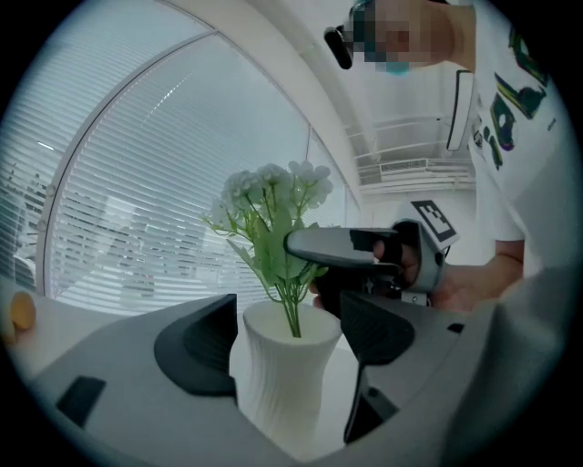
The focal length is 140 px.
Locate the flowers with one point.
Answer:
[273,195]

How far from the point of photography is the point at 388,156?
7.472 ft

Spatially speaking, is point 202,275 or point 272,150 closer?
point 202,275

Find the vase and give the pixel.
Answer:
[283,373]

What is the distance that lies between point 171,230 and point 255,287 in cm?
44.8

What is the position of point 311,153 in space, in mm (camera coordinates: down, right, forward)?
(-694, 169, 1112)

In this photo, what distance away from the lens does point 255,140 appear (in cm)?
64.5

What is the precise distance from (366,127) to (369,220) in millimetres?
1873

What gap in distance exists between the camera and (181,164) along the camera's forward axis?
38.3cm

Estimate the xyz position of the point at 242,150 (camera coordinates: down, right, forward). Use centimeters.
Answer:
(-39.5, -23.8, 59.0)

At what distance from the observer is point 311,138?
1148mm

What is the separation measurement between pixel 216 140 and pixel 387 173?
2927 mm

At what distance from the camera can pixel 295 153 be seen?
933 mm

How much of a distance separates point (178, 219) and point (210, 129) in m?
0.396

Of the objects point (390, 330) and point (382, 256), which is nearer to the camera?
point (390, 330)

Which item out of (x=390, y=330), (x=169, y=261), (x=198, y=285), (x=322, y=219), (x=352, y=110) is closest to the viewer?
(x=390, y=330)

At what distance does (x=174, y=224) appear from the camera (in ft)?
1.234

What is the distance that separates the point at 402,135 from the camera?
1.781 metres

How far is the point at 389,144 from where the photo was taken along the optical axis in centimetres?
205.1
